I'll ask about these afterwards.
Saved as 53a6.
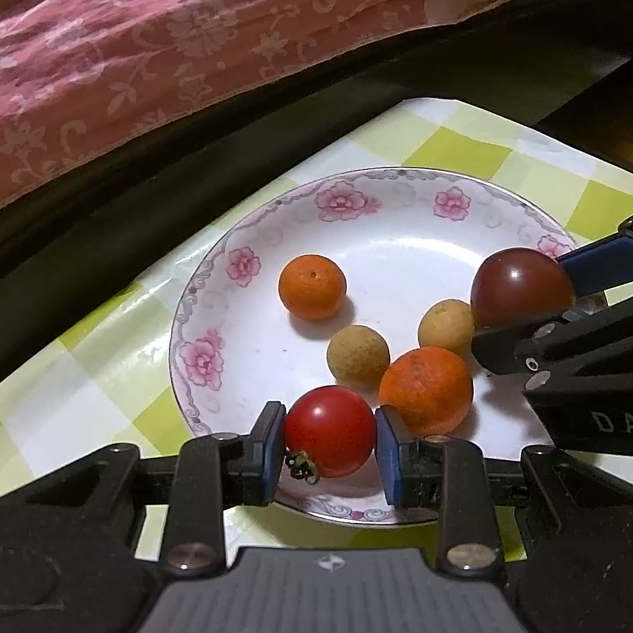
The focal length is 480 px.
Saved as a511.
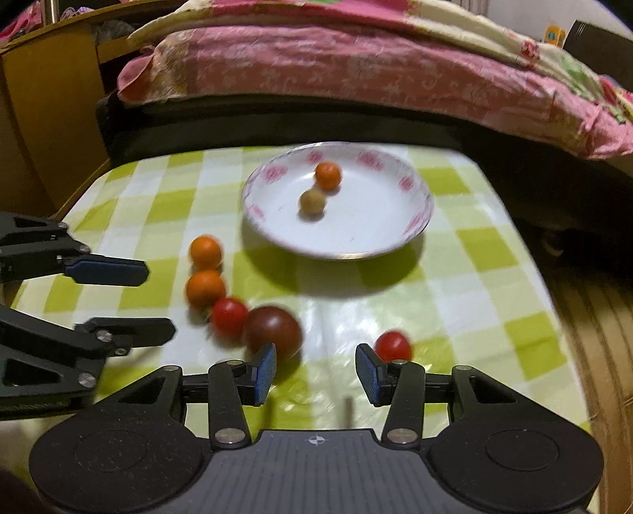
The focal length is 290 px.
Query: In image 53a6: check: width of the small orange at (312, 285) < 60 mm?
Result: yes
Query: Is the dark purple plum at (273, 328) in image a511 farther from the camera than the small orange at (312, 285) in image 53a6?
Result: no
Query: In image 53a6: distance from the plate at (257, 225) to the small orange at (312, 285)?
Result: 54 mm
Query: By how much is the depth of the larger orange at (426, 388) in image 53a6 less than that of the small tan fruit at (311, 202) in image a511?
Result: 113 mm
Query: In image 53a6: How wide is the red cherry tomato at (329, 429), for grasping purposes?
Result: 29 mm
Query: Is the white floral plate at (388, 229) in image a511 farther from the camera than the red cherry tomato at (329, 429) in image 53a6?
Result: yes
